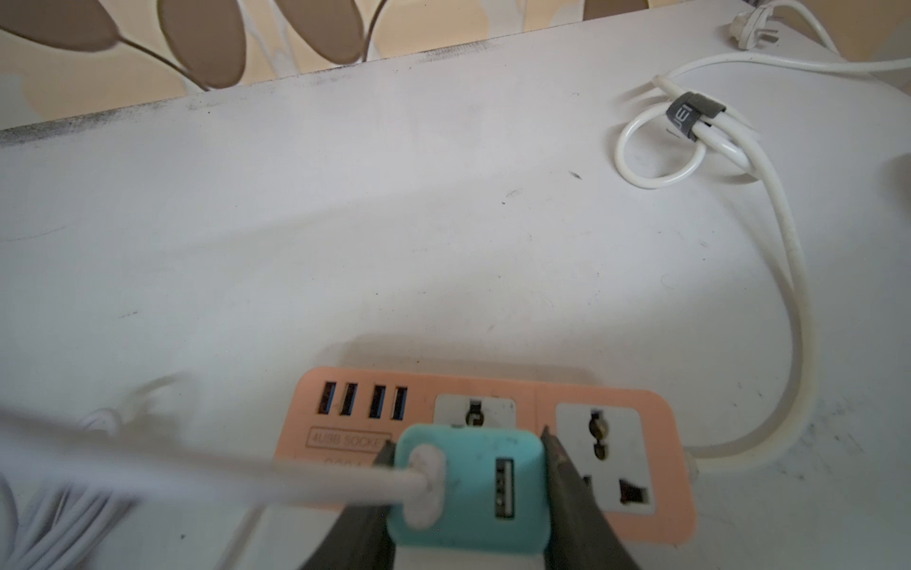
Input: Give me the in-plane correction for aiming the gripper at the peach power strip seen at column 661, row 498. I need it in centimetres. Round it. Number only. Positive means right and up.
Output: [7, -3]
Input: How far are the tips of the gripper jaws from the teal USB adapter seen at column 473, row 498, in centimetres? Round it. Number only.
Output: 2
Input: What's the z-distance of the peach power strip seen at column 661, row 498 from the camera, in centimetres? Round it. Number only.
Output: 12
